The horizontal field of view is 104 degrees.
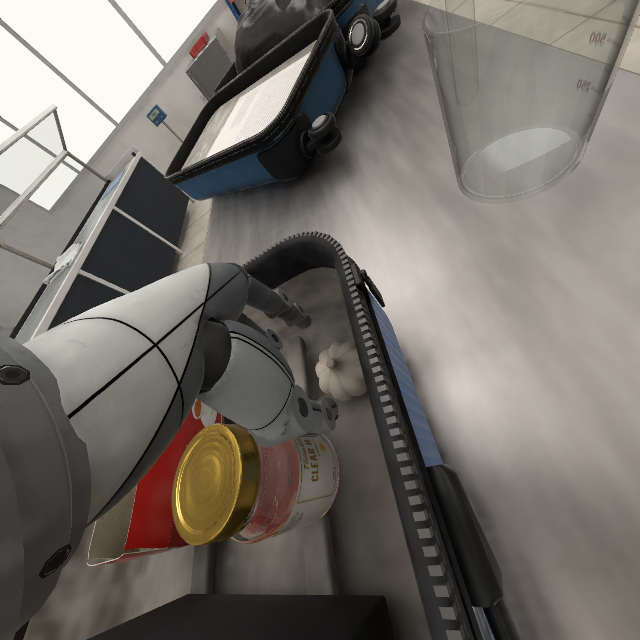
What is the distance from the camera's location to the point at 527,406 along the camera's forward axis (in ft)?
0.57

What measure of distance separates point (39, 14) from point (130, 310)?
5629 millimetres

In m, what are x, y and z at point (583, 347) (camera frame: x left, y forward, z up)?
(-0.180, 0.171, -0.019)

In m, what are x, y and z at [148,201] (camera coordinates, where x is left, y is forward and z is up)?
(1.900, 2.766, 1.313)

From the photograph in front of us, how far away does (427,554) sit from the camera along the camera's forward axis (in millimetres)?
75

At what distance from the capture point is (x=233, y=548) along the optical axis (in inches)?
9.36

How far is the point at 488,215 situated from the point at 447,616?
0.947ft

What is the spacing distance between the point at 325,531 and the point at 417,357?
0.16 m

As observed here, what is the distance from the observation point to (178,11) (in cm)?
306.4

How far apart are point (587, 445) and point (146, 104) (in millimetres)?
5568

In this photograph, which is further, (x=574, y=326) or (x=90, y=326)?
(x=574, y=326)

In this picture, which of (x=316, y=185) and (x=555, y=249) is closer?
(x=555, y=249)

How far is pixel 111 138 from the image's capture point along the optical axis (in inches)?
155.93

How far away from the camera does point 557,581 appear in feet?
0.45

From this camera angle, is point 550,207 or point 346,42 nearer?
point 550,207

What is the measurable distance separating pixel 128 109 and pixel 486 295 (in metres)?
5.57

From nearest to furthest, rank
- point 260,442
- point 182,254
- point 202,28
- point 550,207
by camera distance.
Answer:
1. point 260,442
2. point 550,207
3. point 182,254
4. point 202,28

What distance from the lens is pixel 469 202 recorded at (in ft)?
0.87

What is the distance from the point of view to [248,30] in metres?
0.57

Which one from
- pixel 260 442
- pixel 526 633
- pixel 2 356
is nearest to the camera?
pixel 2 356

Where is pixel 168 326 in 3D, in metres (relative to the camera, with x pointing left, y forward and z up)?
(0.041, 0.068, -0.002)

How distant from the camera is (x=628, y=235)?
0.601ft

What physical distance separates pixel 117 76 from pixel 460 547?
5567mm
